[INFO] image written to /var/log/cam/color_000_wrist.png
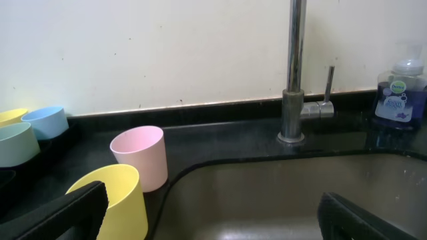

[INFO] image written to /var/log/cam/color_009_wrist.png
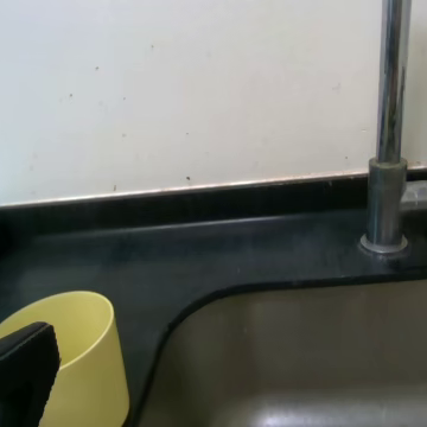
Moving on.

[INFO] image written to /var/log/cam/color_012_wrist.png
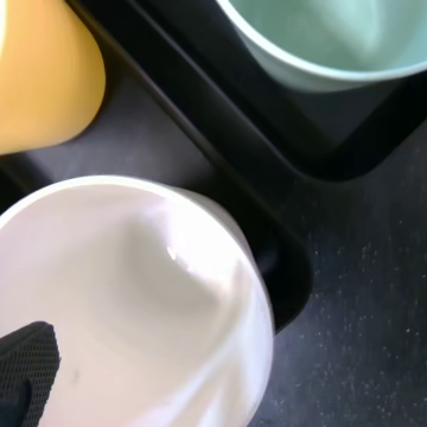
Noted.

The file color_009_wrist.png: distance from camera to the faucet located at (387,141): 36.8 cm
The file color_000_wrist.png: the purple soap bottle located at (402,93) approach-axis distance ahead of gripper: 29.8 cm
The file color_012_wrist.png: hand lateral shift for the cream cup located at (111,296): left: 5.4 cm
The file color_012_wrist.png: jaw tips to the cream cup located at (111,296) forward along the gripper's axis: 4.8 cm
